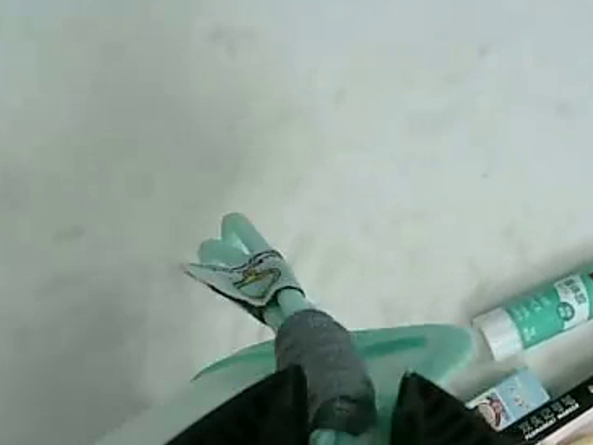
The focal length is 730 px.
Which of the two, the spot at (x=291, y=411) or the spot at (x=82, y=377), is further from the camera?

the spot at (x=82, y=377)

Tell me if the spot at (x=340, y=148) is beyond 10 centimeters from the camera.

yes

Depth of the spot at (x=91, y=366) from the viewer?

29.1 centimeters

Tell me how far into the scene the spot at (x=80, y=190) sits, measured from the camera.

29.8 centimeters

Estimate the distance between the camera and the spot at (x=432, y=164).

28.5 centimeters

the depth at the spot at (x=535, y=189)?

28.2 centimeters

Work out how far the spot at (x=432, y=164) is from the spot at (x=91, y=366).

15.5 centimeters

